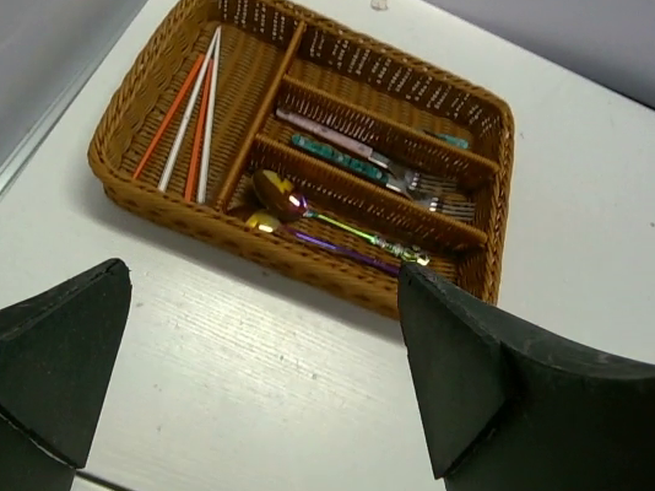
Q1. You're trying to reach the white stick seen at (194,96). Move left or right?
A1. Confirmed: left.

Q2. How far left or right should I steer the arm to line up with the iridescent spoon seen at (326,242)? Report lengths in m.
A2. 0.051 m right to line up with the iridescent spoon seen at (326,242).

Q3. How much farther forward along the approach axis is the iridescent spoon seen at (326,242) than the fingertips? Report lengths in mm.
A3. I'd say 203 mm.

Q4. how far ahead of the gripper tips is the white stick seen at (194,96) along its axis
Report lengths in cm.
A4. About 34.5 cm.

